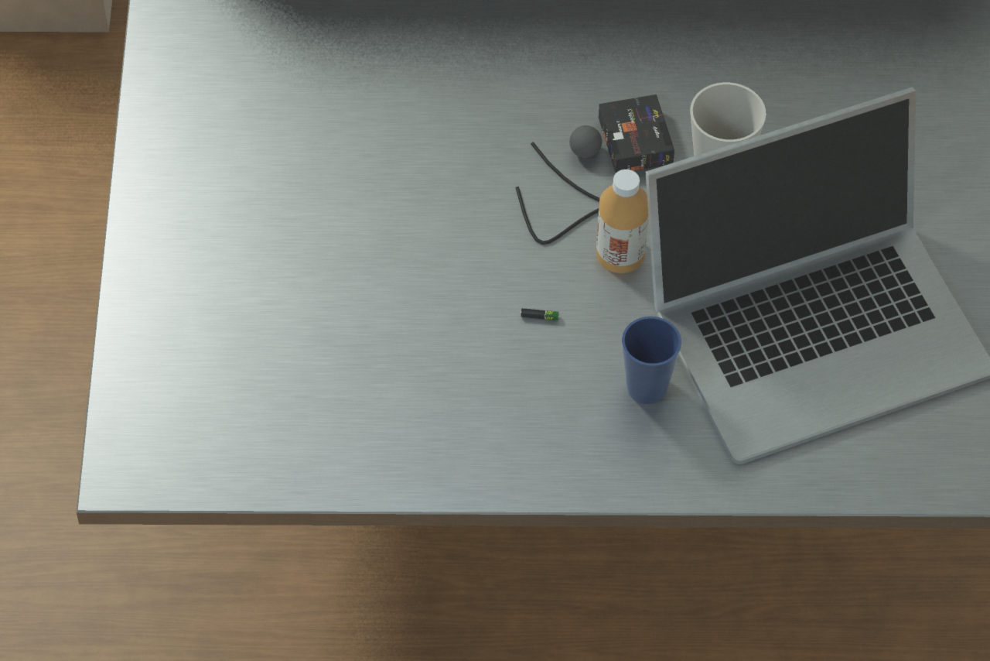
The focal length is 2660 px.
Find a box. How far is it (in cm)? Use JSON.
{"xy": [636, 133], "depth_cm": 323.6}
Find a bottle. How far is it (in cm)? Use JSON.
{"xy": [623, 224], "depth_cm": 307.3}
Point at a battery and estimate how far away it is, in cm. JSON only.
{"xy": [540, 314], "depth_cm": 310.9}
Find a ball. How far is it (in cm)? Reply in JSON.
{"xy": [585, 142], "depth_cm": 321.9}
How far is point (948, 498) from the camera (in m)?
2.984
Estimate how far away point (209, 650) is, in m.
3.672
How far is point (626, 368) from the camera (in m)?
3.012
